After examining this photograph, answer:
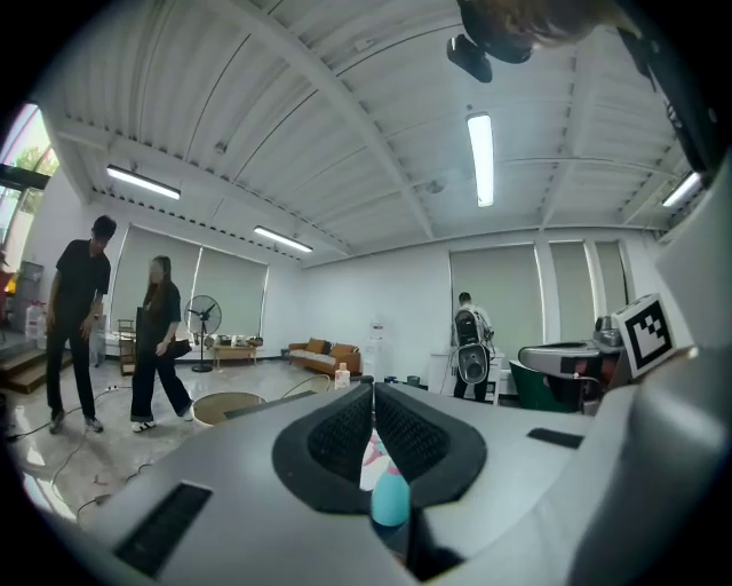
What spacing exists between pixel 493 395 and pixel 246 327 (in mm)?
5078

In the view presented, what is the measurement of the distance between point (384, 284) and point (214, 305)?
3.388 metres

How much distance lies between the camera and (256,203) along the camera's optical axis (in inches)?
82.59

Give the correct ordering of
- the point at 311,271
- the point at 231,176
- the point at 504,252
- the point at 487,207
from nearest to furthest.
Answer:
the point at 231,176 → the point at 487,207 → the point at 504,252 → the point at 311,271

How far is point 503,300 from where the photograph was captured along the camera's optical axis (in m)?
2.423

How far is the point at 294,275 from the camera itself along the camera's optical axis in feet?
15.806

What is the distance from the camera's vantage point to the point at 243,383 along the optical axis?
90.01 inches

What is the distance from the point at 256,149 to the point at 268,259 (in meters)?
3.235

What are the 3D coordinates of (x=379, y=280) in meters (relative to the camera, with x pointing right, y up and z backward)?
(0.238, 0.273, -3.604)

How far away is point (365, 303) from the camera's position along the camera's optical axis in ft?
12.112

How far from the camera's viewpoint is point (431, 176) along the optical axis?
175.4 centimetres

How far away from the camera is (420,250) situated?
3.245m

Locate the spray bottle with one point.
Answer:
(389, 499)

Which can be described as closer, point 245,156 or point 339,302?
point 245,156

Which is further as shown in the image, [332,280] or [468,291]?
[332,280]

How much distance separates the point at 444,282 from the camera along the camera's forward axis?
293.4 centimetres

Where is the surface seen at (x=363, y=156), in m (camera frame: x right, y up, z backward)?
(-0.050, 1.476, -1.562)

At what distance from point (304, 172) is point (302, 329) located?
3.879 metres
